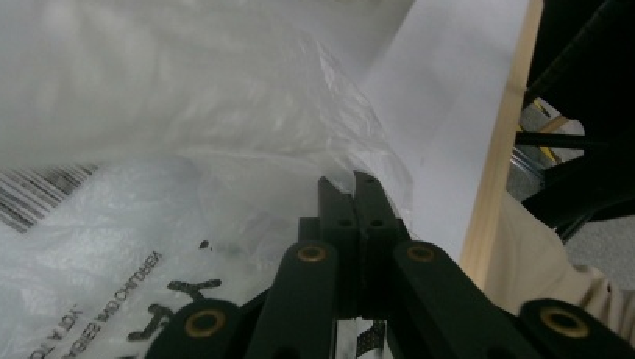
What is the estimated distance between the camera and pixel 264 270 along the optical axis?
105 millimetres

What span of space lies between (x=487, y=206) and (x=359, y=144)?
0.112m

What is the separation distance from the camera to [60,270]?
10.1cm

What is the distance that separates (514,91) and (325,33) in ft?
0.550

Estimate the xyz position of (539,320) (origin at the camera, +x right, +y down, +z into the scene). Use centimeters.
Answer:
(3.6, 2.3, 5.5)

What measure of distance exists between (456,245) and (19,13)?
208 mm

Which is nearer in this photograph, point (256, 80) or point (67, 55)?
point (67, 55)

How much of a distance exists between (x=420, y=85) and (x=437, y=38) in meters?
0.052

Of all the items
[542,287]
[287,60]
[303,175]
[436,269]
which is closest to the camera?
[436,269]

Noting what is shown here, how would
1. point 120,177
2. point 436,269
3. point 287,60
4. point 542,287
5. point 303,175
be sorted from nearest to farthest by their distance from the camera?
point 436,269 < point 120,177 < point 303,175 < point 287,60 < point 542,287

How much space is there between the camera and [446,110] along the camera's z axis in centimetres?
20.8

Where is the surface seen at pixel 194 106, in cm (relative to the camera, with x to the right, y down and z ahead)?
(-4.9, -2.9, 13.2)

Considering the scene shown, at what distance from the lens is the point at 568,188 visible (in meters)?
0.425

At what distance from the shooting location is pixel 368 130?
0.519 ft

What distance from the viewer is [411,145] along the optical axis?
0.603ft

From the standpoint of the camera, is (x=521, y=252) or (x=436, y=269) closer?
(x=436, y=269)

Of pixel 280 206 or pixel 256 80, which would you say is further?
pixel 256 80

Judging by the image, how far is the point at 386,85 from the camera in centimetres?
19.4

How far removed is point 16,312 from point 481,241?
20.8 centimetres

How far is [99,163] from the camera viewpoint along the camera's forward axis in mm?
100

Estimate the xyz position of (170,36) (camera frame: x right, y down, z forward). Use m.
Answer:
(-0.059, -0.057, 0.133)

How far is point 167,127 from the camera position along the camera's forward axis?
0.116m

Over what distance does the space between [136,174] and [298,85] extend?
0.273ft
